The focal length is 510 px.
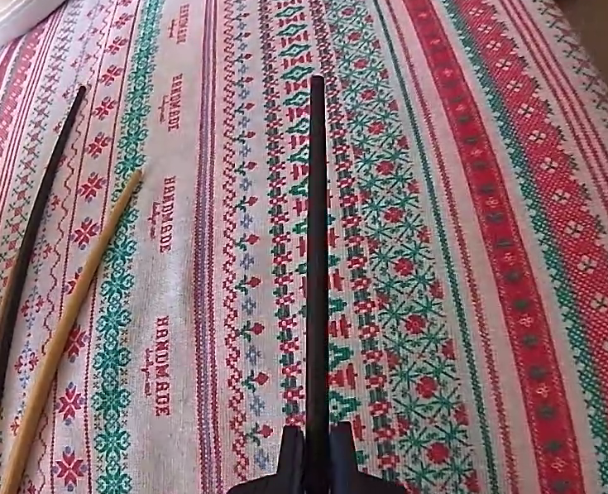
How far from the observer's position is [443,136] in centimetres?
20.1

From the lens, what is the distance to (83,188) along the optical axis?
25.6 cm

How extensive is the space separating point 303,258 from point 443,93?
9.7 cm

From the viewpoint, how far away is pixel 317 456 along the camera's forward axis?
0.355 feet

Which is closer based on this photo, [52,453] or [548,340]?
[548,340]

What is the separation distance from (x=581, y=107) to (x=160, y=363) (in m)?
0.20

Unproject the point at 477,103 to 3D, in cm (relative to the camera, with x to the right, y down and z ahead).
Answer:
(7.3, -6.3, 20.3)

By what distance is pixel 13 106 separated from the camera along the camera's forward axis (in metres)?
0.32

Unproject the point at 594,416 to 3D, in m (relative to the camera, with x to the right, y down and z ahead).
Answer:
(0.090, 0.050, 0.133)

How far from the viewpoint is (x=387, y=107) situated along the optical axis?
0.713 feet

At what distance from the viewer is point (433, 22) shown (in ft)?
0.77

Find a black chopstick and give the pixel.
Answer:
(317, 300)

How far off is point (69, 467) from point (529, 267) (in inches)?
7.77

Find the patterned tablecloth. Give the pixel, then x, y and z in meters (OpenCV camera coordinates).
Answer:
(533,300), at (0.077, 0.016, 0.159)

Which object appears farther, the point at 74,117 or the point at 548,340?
the point at 74,117

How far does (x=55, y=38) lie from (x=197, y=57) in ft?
0.54

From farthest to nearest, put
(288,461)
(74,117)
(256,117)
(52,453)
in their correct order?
(74,117) > (256,117) > (52,453) > (288,461)

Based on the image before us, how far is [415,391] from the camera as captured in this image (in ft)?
0.52

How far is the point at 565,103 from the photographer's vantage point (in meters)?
0.19
